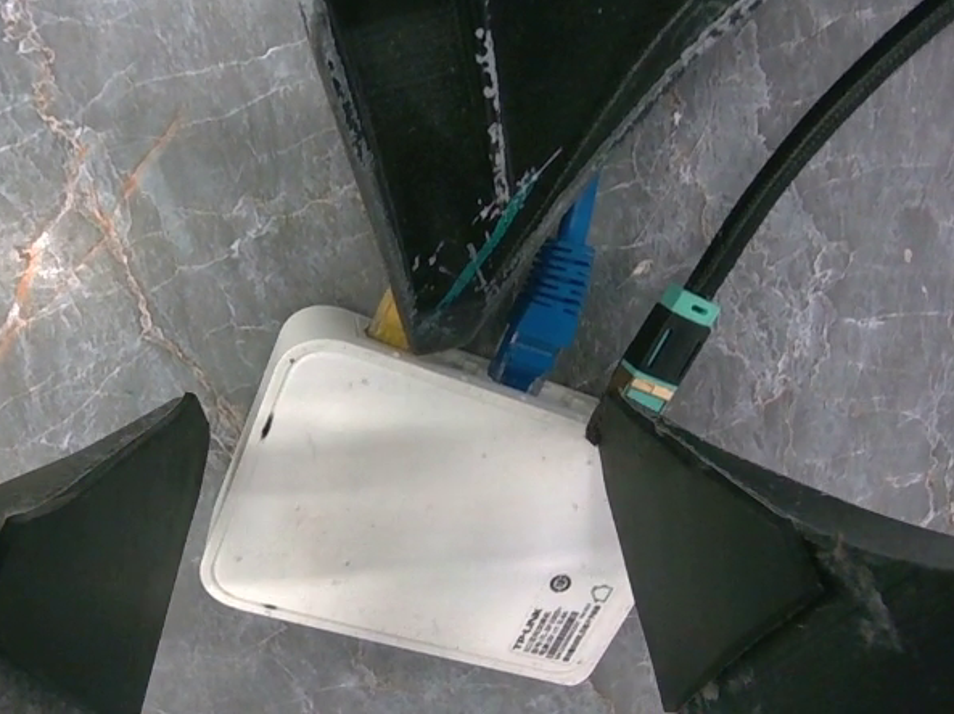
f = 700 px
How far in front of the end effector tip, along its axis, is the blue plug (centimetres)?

1.4 centimetres.

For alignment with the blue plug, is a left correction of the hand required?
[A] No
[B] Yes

A

